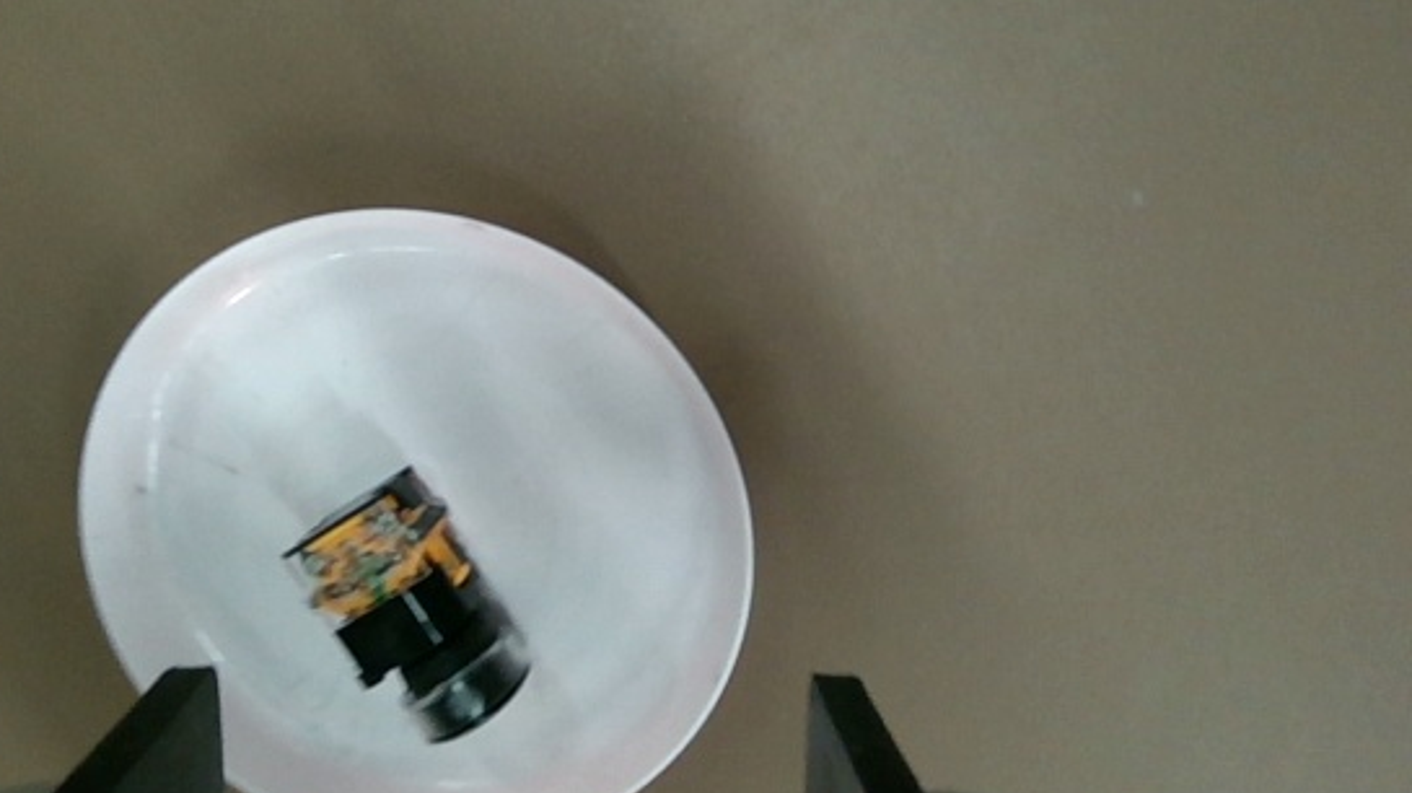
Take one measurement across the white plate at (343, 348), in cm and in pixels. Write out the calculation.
True span ≈ 18.6 cm
Opposite edges: (180, 283), (657, 773)
Apparent span = √((657 − 180)² + (773 − 283)²) = 684 px
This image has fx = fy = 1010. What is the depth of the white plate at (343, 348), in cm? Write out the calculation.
Depth = focal length × true span ÷ apparent span = 1010 × 18.6 ÷ 684 = 27.5 cm
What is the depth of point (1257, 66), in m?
0.239
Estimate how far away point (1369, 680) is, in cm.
26.8
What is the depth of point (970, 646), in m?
0.278
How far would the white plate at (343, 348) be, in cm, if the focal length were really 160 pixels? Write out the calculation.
Depth = focal length × true span ÷ apparent span = 160 × 18.6 ÷ 684 = 4.4 cm
